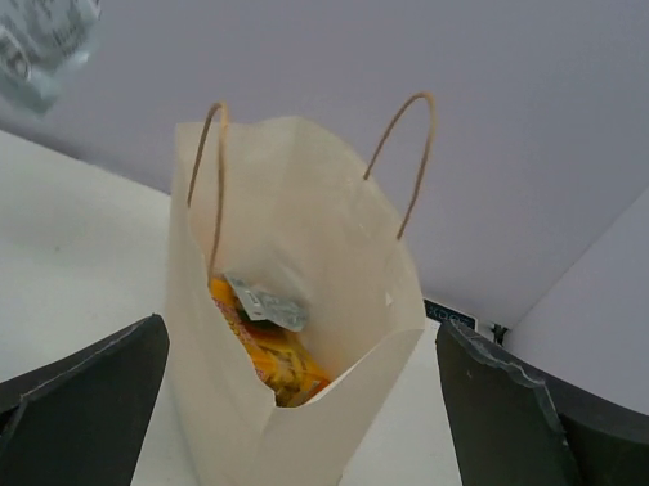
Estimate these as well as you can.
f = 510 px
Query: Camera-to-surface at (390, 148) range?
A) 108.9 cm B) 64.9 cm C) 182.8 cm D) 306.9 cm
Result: B)
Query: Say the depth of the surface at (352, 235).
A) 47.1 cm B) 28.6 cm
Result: A)
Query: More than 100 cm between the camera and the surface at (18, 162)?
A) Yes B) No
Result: B)
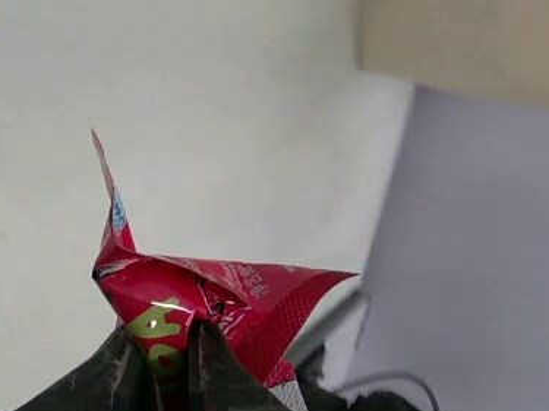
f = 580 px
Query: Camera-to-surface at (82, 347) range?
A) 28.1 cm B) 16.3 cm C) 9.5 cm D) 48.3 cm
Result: A)
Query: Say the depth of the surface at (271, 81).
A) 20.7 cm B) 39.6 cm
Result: B)
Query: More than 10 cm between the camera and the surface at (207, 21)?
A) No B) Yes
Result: B)
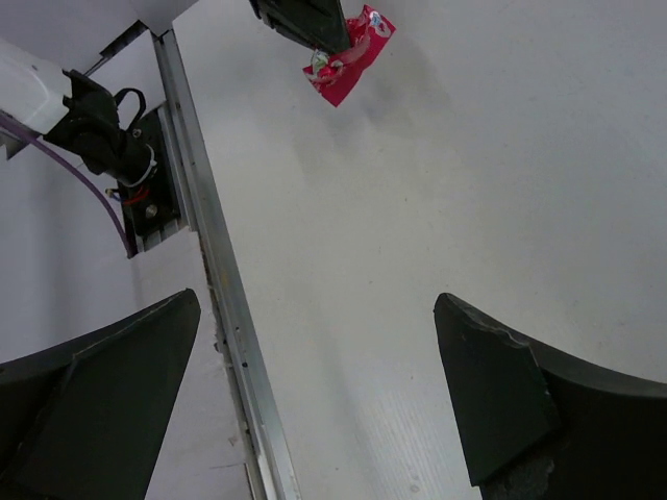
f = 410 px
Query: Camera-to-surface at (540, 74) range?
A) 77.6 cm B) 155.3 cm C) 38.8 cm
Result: C)
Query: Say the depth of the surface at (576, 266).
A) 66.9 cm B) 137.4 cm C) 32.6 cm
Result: C)
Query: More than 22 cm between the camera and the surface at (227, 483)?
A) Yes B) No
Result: A)
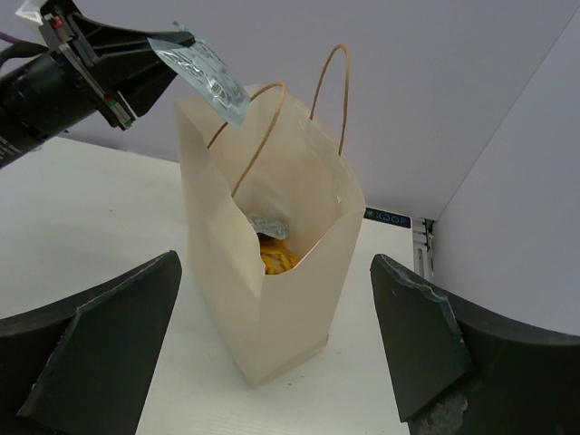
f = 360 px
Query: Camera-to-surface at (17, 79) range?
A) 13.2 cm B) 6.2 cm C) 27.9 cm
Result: C)
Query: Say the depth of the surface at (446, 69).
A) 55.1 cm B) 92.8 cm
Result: A)
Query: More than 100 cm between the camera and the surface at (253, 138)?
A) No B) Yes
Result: A)
